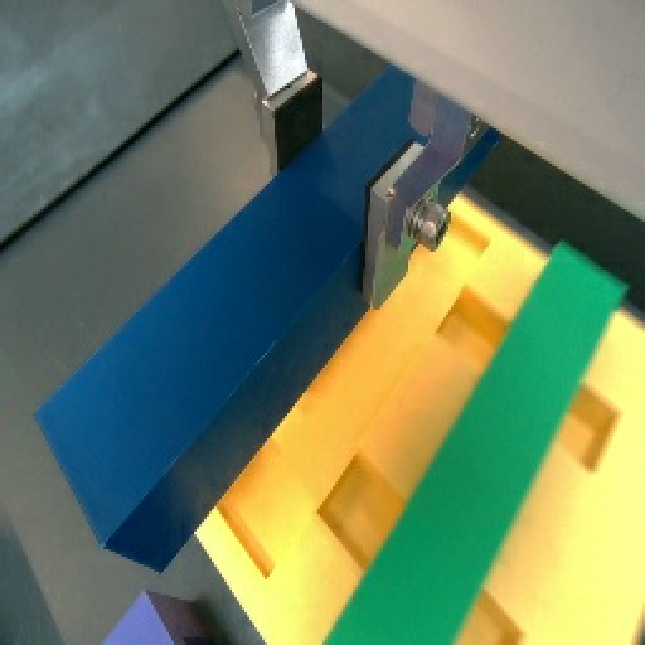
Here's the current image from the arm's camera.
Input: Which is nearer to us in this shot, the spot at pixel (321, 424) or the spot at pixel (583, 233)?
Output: spot at pixel (321, 424)
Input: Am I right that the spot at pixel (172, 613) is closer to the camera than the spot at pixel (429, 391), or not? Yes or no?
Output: yes
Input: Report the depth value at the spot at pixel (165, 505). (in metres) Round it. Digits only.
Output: 0.11
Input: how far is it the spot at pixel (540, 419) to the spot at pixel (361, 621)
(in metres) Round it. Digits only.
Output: 0.10
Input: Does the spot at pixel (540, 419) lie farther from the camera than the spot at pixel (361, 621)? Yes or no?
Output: yes
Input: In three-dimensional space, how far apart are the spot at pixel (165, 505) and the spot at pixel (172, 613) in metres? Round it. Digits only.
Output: 0.11
